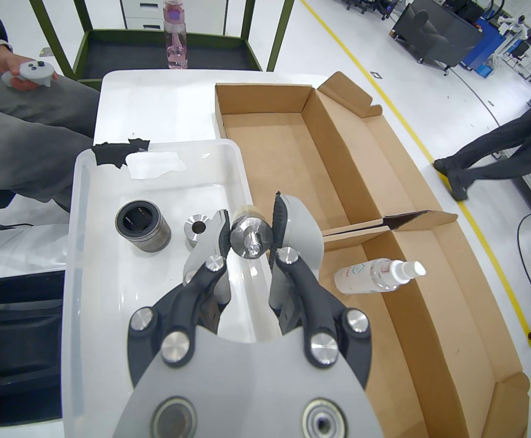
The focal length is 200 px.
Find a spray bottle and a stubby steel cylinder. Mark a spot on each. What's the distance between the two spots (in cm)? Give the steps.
Spray bottle: at (378, 276), depth ≈ 23.0 cm
Stubby steel cylinder: at (248, 244), depth ≈ 11.3 cm
Difference in the image plane ≈ 16.0 cm
Depth difference = 23.0 - 11.3 = 11.7 cm
Distance = sqrt(difference in the image plane^2 + depth difference^2) = sqrt(16.0^2 + 11.7^2) = 19.8 cm
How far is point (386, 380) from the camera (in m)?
0.268
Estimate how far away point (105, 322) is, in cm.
24.2
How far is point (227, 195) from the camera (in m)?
0.347
